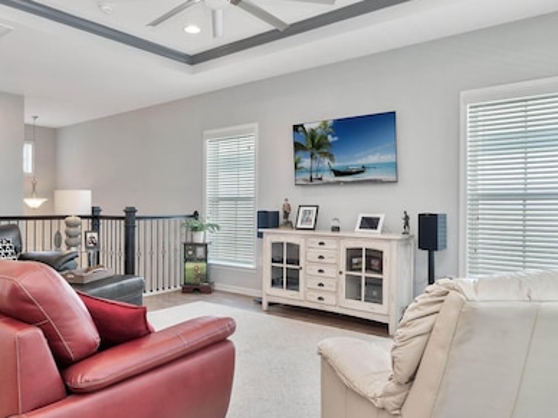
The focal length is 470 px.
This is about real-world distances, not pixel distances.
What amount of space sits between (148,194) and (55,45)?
3.10 meters

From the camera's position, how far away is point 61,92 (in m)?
6.32

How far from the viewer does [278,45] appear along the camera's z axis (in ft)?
15.7

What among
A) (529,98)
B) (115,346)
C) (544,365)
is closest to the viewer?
(544,365)

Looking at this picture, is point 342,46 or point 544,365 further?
point 342,46

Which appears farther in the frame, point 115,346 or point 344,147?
point 344,147

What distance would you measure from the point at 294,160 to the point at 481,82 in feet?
6.83

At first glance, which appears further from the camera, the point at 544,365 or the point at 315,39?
the point at 315,39

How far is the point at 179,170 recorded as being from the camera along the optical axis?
6.81 m

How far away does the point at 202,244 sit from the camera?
6153 millimetres

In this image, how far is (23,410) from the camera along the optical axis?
1339 mm

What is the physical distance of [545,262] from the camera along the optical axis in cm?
391

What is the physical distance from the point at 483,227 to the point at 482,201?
0.23 meters

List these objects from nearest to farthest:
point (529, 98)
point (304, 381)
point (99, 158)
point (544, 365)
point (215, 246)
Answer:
point (544, 365) → point (304, 381) → point (529, 98) → point (215, 246) → point (99, 158)

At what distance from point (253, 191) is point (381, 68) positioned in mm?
2100

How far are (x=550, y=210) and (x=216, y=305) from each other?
341 centimetres

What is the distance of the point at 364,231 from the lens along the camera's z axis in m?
4.65

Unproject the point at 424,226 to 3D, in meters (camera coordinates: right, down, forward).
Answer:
(1.27, 0.16, 4.19)

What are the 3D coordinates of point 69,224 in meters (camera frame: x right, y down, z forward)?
(-2.30, 0.18, 4.97)

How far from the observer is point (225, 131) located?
6146 millimetres

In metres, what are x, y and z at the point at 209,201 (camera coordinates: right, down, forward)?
(-0.98, -0.09, 6.41)

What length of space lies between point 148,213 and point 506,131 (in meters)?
5.15

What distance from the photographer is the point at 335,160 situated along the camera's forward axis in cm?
511
